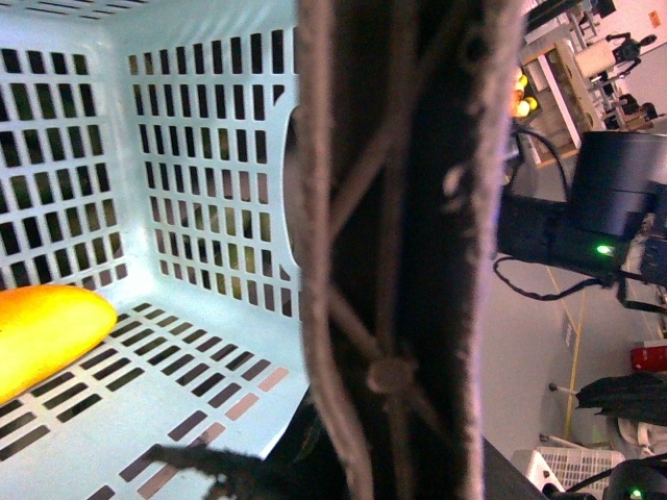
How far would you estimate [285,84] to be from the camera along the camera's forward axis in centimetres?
24.8

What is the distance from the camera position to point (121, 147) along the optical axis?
0.313m

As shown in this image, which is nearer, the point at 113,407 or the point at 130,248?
the point at 113,407

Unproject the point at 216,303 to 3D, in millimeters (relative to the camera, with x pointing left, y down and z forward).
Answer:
(93, 38, 330)

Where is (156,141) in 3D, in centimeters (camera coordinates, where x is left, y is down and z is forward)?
(13.1, -8.5, 30.7)

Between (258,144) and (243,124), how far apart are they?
0.054 feet

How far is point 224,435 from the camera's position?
226 mm

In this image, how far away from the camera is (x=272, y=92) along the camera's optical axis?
0.253 m

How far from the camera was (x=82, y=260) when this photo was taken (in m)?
0.304

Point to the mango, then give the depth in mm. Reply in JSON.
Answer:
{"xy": [47, 333], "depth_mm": 246}

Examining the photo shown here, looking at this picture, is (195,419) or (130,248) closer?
(195,419)

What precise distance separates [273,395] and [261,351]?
4.3 cm

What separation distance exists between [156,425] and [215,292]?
0.385 ft

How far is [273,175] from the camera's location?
0.270 m

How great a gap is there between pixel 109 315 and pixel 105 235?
0.068 meters

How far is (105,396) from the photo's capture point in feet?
0.825

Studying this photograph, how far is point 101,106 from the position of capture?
0.297m
